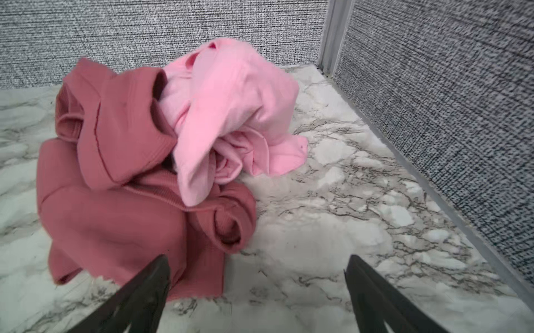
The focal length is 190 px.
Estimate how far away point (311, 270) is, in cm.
15.5
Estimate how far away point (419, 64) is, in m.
0.261
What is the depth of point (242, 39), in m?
0.411
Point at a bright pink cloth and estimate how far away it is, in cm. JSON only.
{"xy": [229, 96], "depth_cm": 12.0}
